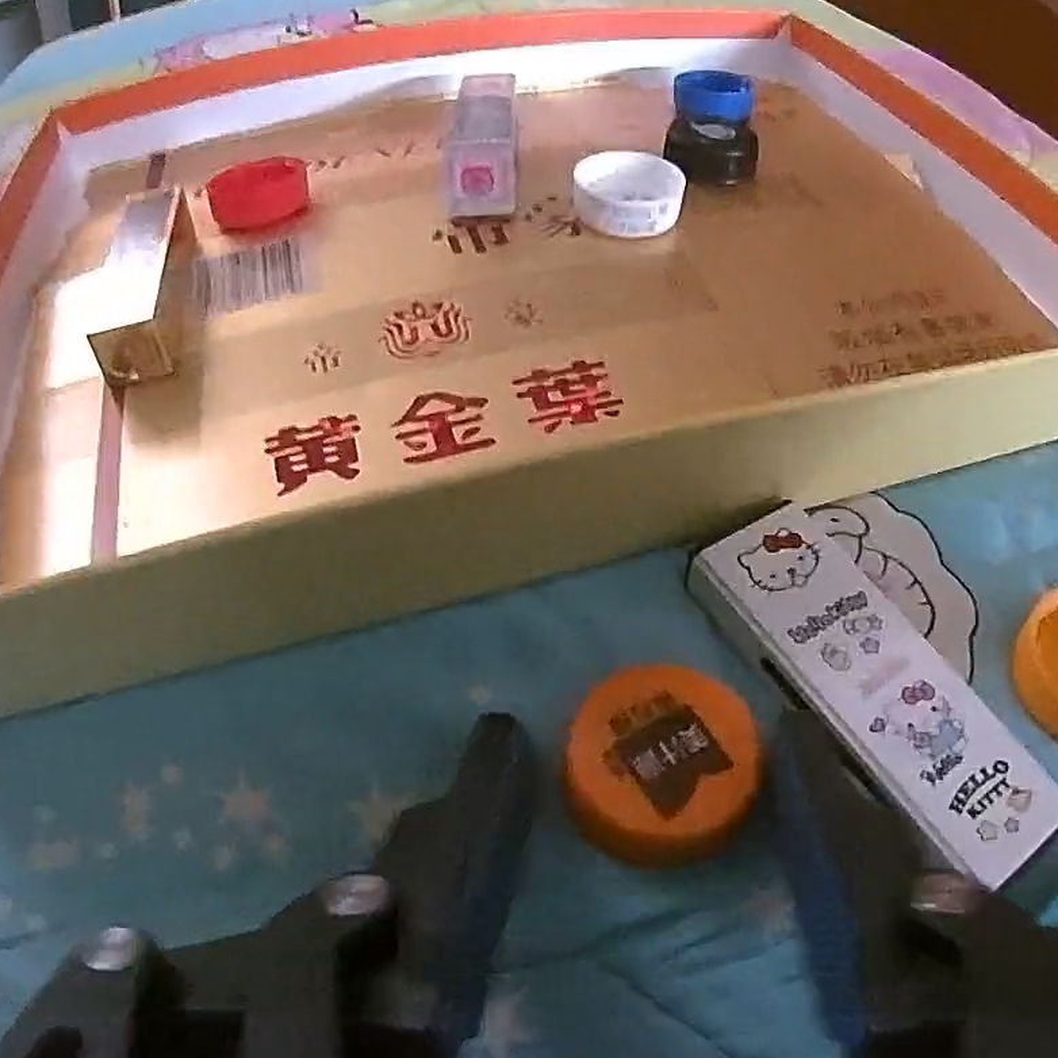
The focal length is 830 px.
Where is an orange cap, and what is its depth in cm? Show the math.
Pixel: (664, 750)
Edge pixels: (662, 666), (662, 865)
Apparent size = 865 - 666 = 199 px
Real size ~ 3.0 cm
Distance = focal length * real size / apparent size = 830 * 3.0 / 199 = 12.5 cm
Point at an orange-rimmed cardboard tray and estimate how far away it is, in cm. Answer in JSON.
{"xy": [440, 414], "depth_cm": 17.0}
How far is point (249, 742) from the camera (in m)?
0.121
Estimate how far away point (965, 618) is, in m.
0.152
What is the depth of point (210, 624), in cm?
11.9
